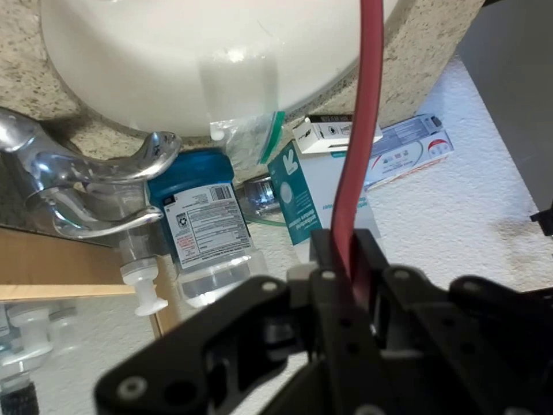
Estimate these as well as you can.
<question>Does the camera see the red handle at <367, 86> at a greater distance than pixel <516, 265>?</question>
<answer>No.</answer>
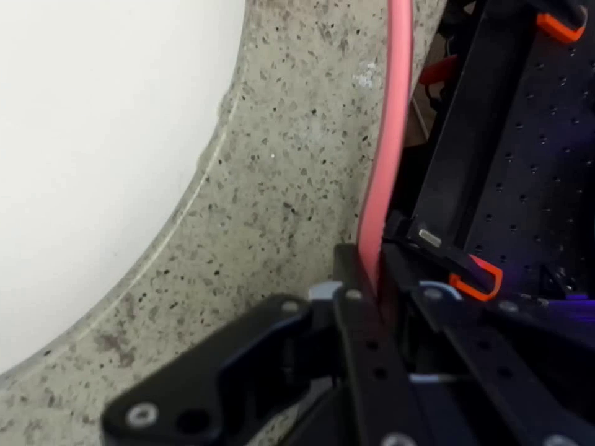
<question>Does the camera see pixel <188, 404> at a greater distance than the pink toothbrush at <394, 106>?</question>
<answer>No.</answer>
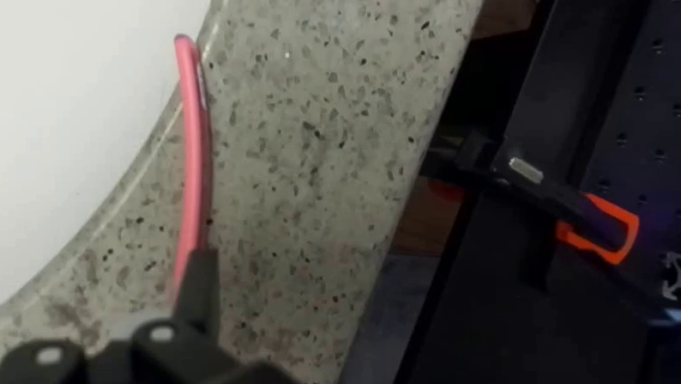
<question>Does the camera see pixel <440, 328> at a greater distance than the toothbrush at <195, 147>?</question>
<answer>Yes.</answer>
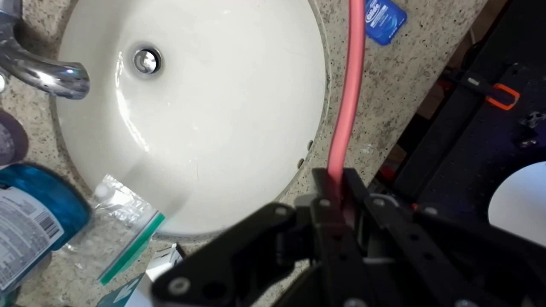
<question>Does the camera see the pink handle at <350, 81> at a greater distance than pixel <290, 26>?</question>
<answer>No.</answer>
